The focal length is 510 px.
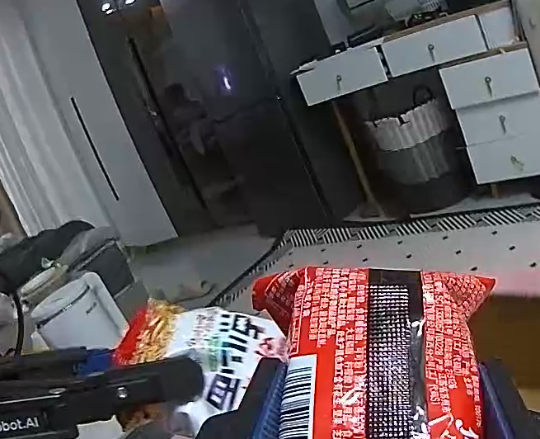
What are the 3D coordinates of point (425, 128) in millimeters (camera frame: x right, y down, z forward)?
(757, -458, 2391)

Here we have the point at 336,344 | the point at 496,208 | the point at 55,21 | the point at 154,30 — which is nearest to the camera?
the point at 336,344

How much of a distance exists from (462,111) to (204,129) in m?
1.721

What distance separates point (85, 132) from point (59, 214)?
69.7 cm

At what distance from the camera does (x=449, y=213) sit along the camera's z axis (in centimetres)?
238.7

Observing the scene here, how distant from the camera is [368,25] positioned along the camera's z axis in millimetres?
2732

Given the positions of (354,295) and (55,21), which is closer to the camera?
(354,295)

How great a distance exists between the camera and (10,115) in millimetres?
3759

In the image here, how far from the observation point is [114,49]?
3.453 m

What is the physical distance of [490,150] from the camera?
2.186 m

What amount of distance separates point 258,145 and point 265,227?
22.51 inches

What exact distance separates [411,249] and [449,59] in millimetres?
887

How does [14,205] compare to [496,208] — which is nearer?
[496,208]

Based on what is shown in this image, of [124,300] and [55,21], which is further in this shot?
[55,21]

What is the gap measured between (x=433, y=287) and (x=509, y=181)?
252.3 cm

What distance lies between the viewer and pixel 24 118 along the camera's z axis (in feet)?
12.547

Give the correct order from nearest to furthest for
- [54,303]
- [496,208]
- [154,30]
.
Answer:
[54,303] < [496,208] < [154,30]

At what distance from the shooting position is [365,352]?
0.111 metres

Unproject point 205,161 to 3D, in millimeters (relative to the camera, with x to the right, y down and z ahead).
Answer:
(-446, -394, 3437)

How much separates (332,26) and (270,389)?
308.4cm

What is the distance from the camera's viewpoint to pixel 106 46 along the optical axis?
347.5 centimetres

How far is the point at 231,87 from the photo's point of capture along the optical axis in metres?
2.907

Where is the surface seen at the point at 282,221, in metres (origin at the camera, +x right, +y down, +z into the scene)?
(0.077, 0.013, 3.154)
